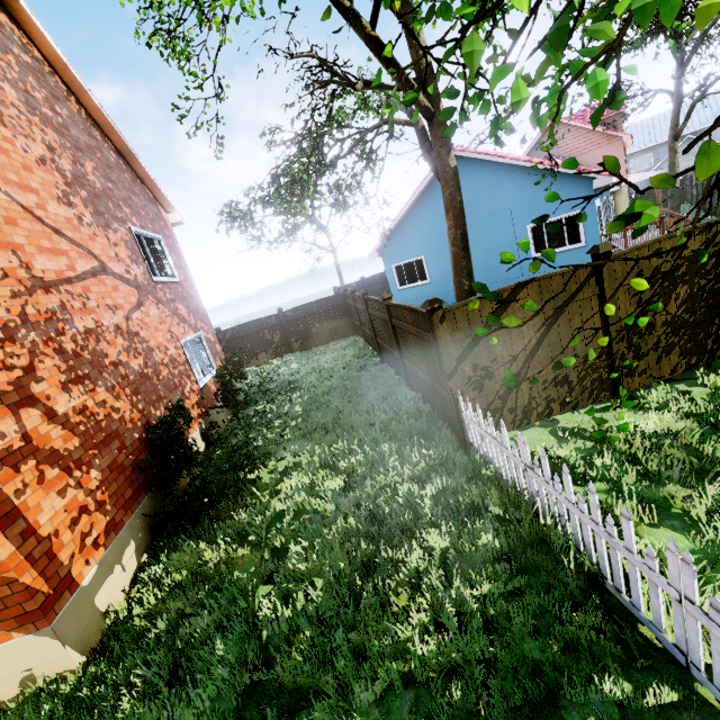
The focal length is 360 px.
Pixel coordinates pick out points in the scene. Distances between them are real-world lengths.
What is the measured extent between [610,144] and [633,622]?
33.5m

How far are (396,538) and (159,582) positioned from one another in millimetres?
3418

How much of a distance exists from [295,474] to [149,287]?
6.01 m

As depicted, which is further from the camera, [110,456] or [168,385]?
[168,385]

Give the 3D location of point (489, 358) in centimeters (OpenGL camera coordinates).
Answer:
(209, 3, -579)

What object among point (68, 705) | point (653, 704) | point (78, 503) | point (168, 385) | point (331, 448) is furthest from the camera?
point (168, 385)

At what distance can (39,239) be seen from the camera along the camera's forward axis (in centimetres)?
555

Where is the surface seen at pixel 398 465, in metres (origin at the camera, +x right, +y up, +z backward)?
(0.61, -1.65, -5.65)

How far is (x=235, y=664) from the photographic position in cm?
347

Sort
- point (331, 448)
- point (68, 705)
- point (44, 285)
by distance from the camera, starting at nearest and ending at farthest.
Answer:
point (68, 705)
point (44, 285)
point (331, 448)

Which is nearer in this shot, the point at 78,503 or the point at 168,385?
the point at 78,503

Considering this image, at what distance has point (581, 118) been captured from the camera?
89.3 ft

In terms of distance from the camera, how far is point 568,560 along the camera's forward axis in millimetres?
3605

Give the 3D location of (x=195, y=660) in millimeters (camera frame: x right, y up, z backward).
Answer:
(-1660, -3030, -3625)

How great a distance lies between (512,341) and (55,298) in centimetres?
710

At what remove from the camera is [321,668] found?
311cm

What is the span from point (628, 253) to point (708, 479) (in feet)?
11.5

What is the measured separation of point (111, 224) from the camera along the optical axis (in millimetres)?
8000

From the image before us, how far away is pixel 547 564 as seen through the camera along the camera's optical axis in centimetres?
357

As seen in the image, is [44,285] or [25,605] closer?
[25,605]

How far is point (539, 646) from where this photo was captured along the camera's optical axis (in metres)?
2.96

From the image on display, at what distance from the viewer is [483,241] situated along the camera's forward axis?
16703 mm

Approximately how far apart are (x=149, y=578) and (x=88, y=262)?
5.50 metres
